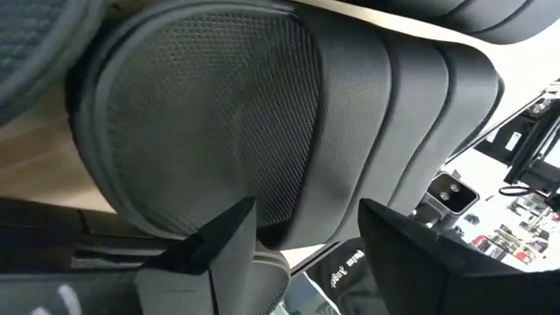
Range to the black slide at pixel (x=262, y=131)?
0.102 m

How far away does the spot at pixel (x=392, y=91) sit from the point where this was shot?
0.103 m

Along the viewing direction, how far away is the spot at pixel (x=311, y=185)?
0.111 m

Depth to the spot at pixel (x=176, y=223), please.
0.110 m

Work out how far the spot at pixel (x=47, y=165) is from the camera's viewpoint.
0.097 m

